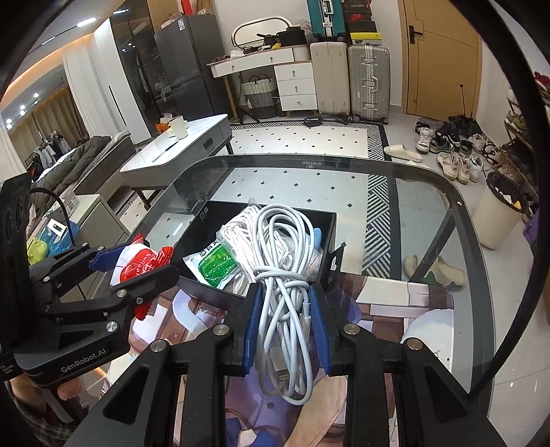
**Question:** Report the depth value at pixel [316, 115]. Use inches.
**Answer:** Approximately 67.1 in.

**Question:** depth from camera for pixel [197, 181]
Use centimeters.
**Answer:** Maybe 56.6 cm.

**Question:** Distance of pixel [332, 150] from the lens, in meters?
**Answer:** Close to 1.293 m.

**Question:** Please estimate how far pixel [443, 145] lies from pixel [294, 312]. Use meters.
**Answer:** About 1.677 m apart.

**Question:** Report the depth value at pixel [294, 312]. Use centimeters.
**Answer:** That's 10.4 cm.

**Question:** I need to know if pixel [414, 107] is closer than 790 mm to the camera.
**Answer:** Nope

